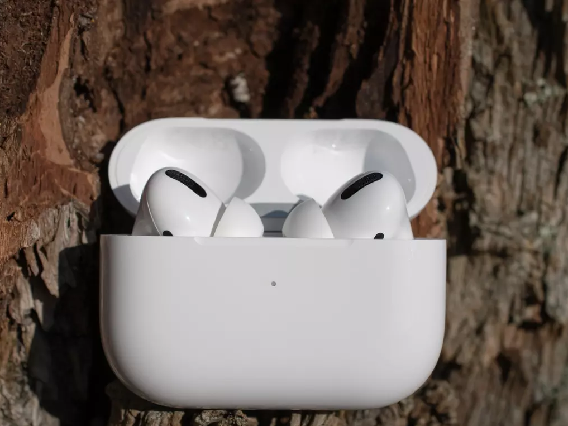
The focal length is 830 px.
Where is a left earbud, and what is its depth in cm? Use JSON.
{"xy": [191, 210], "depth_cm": 14.5}
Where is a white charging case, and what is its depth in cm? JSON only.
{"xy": [272, 278], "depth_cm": 14.5}
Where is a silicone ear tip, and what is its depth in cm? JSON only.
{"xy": [306, 221], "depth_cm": 14.6}
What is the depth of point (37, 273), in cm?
16.3
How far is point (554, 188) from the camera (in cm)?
17.6
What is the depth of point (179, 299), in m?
0.145
